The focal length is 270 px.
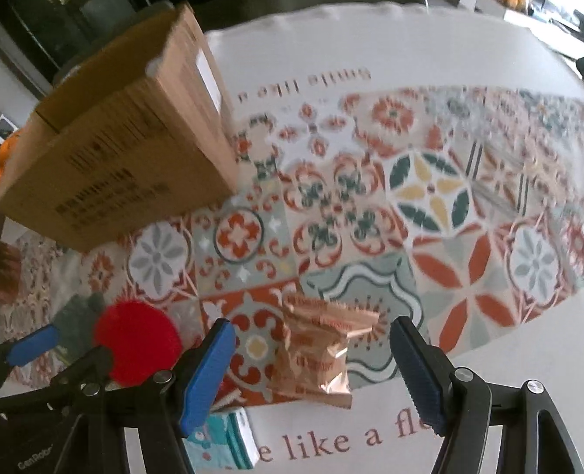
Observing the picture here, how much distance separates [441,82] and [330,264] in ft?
0.935

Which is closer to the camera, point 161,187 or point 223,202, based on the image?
point 161,187

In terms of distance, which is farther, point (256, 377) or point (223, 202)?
point (223, 202)

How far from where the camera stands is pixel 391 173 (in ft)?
0.777

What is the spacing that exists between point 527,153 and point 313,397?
0.351m

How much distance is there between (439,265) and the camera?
20.2 cm

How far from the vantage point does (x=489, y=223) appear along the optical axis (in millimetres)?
204

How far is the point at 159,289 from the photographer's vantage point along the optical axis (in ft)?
0.780

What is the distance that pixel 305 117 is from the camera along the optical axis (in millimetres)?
276

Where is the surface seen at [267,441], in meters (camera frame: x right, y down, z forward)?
(-0.024, 0.169, 0.177)

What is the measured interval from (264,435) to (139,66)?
1.219 feet

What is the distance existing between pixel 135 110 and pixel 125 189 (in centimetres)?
8.5

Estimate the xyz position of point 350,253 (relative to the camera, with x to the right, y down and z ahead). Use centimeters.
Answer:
(4.8, 1.4, 21.9)

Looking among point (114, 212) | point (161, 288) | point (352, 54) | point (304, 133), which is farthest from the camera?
point (352, 54)

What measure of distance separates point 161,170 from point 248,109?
158 millimetres

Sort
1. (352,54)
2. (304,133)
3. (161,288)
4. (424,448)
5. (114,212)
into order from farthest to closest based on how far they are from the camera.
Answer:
(352,54) > (304,133) > (161,288) > (114,212) > (424,448)

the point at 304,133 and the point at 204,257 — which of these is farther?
the point at 304,133

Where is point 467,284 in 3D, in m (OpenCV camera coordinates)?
(0.149, 0.039, 0.191)

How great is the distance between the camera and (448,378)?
0.067 meters

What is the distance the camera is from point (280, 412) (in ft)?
0.605

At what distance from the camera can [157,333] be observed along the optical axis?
0.178 metres

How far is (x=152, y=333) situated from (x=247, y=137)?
216mm

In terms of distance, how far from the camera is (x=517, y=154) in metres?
0.221
